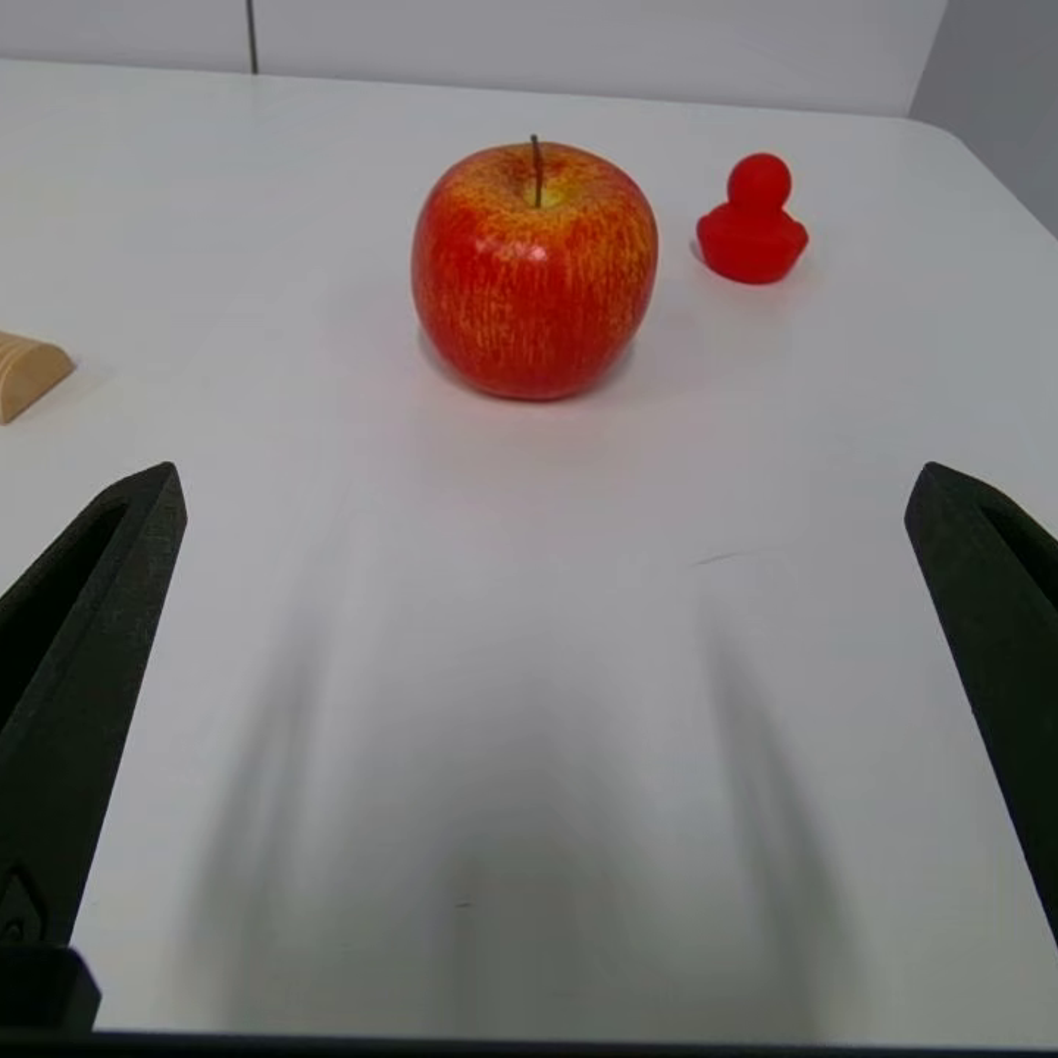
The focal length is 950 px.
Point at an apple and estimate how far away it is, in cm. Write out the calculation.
Position in the image: (534, 232)
Endpoints: (505, 395), (557, 145)
Apparent size = sqrt((557 - 505)^2 + (395 - 145)^2) = 255 px
Physical size: about 7.8 cm
Distance = focal length * physical size / apparent size = 950 * 7.8 / 255 = 29.1 cm
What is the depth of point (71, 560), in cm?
10.6
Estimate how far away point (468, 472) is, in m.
0.291
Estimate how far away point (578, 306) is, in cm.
28.5
